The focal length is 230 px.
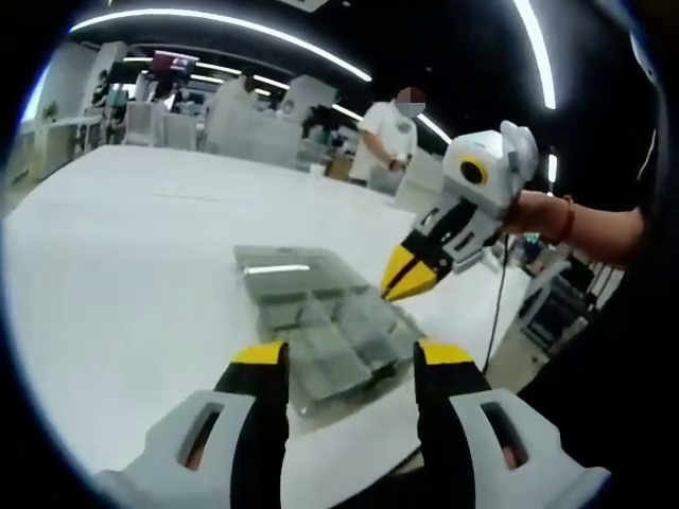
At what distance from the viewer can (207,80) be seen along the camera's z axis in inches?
130.88

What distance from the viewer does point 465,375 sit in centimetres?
7.0

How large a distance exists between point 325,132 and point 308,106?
3.945 ft

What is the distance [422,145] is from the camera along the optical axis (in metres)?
4.482

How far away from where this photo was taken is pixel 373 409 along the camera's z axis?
0.181 metres

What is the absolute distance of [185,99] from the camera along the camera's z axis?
3.310 metres

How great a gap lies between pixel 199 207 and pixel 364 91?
5079 mm

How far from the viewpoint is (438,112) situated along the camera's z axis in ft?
12.972

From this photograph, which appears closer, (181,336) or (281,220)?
(181,336)

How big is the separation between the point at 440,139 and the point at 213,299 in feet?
17.746

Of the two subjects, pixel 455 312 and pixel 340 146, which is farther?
pixel 340 146

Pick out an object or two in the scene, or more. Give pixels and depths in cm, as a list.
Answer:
- box (317, 330): 19.6 cm
- person (388, 133): 151.1 cm

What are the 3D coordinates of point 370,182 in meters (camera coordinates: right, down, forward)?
(0.163, -0.476, 1.625)

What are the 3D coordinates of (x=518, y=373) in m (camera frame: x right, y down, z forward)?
(1.596, 1.194, 1.416)

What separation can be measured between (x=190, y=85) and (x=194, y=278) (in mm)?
5938

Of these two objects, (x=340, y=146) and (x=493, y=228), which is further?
(x=340, y=146)

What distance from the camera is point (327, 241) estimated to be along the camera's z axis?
0.495 meters

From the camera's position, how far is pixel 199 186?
0.494m
